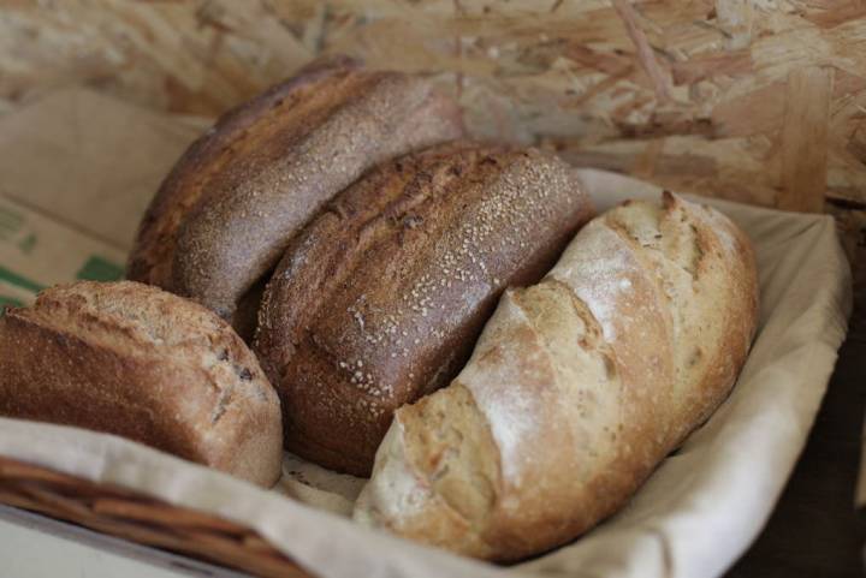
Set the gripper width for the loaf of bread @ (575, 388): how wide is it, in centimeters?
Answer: Roughly 11.2 cm
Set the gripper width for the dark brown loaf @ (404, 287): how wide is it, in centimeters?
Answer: Roughly 10.9 cm
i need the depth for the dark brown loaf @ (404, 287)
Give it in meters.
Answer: Roughly 0.874 m
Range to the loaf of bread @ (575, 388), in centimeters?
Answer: Roughly 81.4 cm
